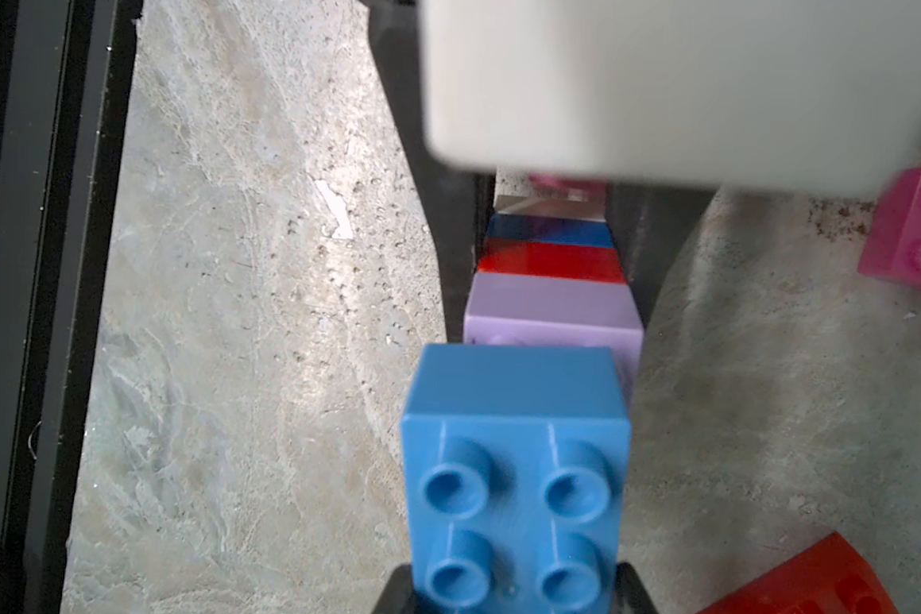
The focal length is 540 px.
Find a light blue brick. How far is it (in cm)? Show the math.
Position in the image: (514, 422)
Opposite edges: (411, 542), (616, 547)
Apparent span = sqrt((616 - 411)**2 + (547 - 542)**2) = 205 px
Actual span ~ 3.1 cm
Depth = focal length * actual span / apparent span = 540 * 3.1 / 205 = 8.2 cm
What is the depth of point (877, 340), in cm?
17.4
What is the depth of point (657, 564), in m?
0.187
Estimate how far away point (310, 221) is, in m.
0.194
